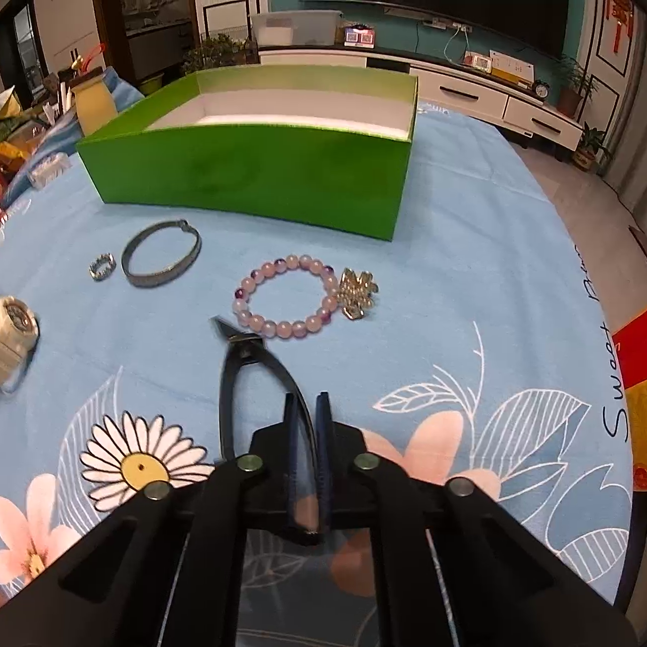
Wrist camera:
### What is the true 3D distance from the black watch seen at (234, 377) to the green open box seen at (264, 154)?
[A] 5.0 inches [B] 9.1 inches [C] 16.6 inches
[A]

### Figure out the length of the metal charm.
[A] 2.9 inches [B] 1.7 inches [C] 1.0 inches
[C]

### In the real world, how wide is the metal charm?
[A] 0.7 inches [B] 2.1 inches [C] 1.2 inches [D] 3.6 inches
[A]

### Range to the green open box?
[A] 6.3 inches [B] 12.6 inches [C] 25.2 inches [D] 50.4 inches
[A]

